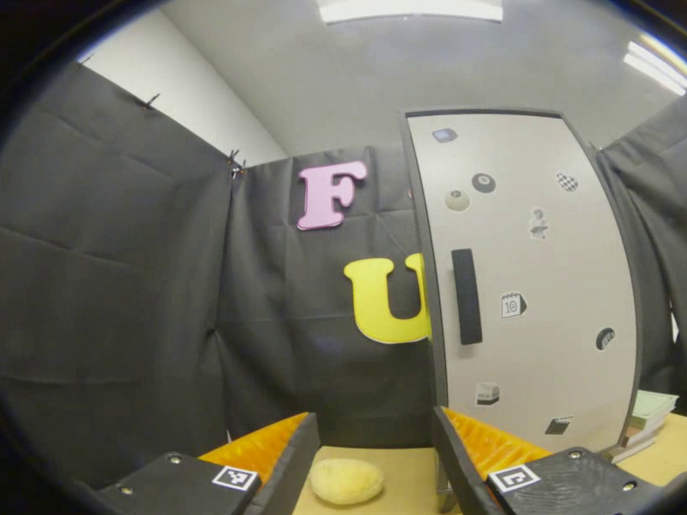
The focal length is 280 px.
**Between the point at column 205, row 153 and the dark vertical bar handle located at column 466, row 296, what's closest to the camera?
A: the dark vertical bar handle located at column 466, row 296
B: the point at column 205, row 153**
A

**Between the point at column 522, row 129 and the point at column 350, row 391, what's closest to the camera?
A: the point at column 522, row 129
B: the point at column 350, row 391**
A

**Between the point at column 466, row 259 and the point at column 291, row 116, what's closest to the camera?
A: the point at column 291, row 116
B: the point at column 466, row 259**
B

